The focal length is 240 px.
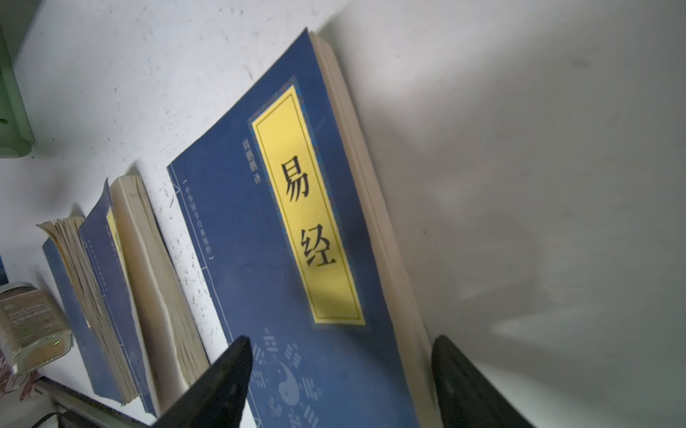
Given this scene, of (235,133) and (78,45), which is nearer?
(235,133)

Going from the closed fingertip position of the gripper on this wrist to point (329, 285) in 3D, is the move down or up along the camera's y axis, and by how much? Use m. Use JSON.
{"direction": "up", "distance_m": 0.021}

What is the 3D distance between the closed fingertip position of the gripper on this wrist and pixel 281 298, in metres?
0.039

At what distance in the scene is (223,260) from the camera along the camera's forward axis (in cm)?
13.8

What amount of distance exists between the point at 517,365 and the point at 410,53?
11.4 cm

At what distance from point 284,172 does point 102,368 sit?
1.074ft

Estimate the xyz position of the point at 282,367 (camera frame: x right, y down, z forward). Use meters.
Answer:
(-0.031, 0.078, 0.127)

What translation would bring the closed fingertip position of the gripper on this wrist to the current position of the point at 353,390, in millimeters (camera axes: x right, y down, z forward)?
(6, 22, 10)

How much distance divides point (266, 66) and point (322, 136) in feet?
0.192

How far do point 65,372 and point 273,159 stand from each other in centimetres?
55.7

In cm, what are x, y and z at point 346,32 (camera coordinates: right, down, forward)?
(0.2, -6.7, 9.7)

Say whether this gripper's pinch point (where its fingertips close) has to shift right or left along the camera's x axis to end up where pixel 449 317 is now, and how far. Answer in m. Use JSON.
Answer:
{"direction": "right", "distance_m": 0.045}

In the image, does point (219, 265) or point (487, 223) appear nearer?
point (487, 223)

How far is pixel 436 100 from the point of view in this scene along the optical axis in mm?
86

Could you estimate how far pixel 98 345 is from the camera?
0.243 meters

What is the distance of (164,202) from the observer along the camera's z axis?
0.174 meters

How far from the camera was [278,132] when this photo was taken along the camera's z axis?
0.100 metres

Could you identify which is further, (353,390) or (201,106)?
(201,106)

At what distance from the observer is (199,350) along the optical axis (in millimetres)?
178

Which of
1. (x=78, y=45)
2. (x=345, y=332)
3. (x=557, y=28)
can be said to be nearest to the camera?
(x=557, y=28)

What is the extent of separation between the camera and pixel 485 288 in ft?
0.293

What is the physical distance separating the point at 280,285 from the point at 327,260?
0.114 feet

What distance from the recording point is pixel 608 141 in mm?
70

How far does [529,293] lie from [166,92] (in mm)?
214

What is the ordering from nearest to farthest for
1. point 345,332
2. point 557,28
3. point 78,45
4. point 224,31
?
point 557,28 < point 345,332 < point 224,31 < point 78,45

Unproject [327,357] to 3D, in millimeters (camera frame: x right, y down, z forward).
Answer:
(-7, 63, 110)

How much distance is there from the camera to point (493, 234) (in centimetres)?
8.5
